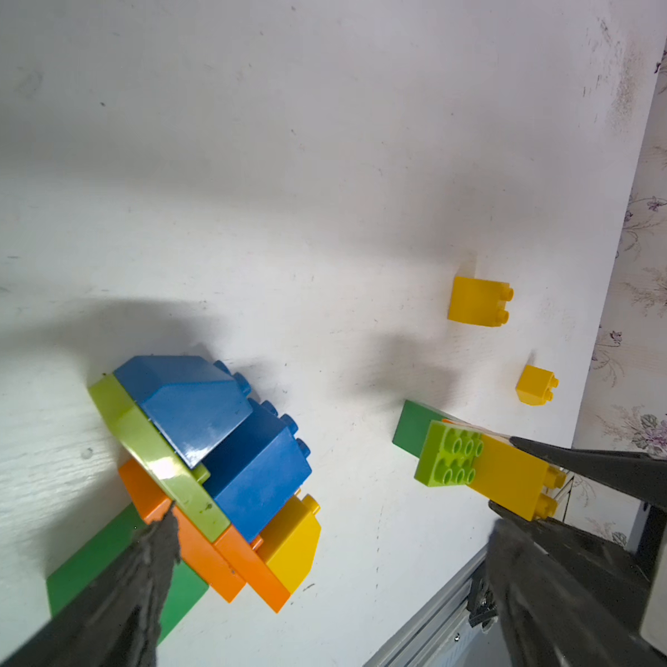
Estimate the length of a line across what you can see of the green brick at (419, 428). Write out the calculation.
Actual span ≈ 3.4 cm
Edges: (410, 453), (428, 407)
Span in pixels = √((428 − 410)² + (453 − 407)²) = 49 px
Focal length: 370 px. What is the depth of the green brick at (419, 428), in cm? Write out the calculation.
Distance from the camera = focal length × actual span / span in pixels = 370 × 3.4 / 49 = 25.7 cm
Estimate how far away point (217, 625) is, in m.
0.197
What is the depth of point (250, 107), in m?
0.150
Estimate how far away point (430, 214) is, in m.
0.244
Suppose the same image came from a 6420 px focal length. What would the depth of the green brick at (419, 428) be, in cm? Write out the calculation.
Distance from the camera = focal length × actual span / span in pixels = 6420 × 3.4 / 49 = 445.5 cm
